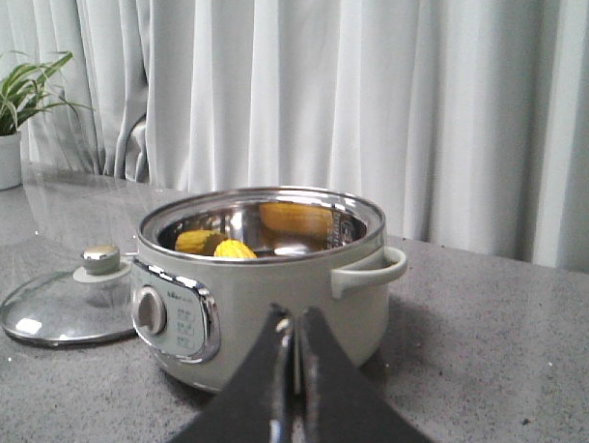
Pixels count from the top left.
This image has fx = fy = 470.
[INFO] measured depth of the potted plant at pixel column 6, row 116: 118.0 cm
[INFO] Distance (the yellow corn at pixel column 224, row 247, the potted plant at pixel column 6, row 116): 97.9 cm
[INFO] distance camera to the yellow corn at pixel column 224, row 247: 49.9 cm
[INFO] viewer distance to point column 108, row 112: 121.2 cm
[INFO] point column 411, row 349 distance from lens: 48.1 cm
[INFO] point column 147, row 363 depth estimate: 46.0 cm
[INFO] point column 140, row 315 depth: 39.2 cm
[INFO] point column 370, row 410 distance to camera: 7.1 cm
